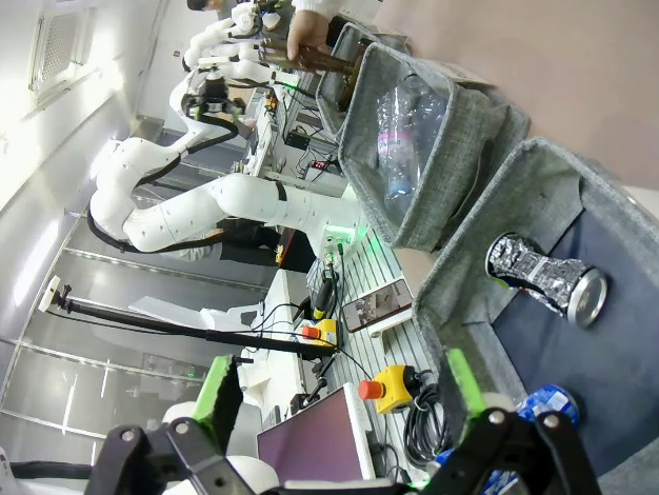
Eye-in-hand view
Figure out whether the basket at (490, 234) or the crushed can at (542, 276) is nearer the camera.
Pretty sure it's the crushed can.

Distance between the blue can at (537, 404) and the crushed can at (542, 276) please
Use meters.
Roughly 0.108 m.

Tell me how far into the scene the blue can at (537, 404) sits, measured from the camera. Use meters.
About 0.261 m.

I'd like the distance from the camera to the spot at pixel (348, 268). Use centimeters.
Maybe 105.6 cm.

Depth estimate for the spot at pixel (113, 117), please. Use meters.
3.855 m or so.

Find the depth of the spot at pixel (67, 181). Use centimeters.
309.1 cm.

